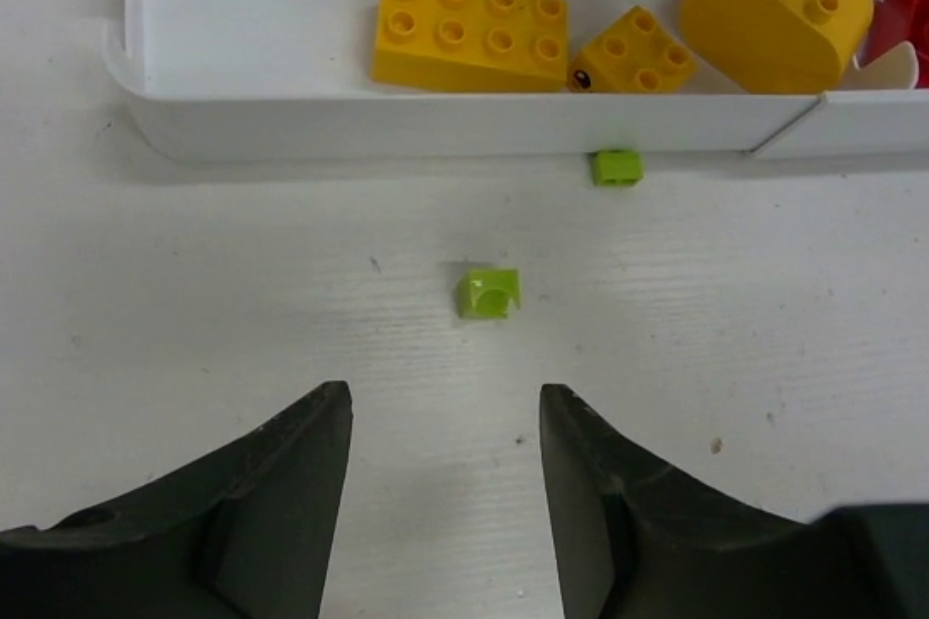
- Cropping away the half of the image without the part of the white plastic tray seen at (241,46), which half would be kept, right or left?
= left
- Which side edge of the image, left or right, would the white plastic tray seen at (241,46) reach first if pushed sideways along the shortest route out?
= left
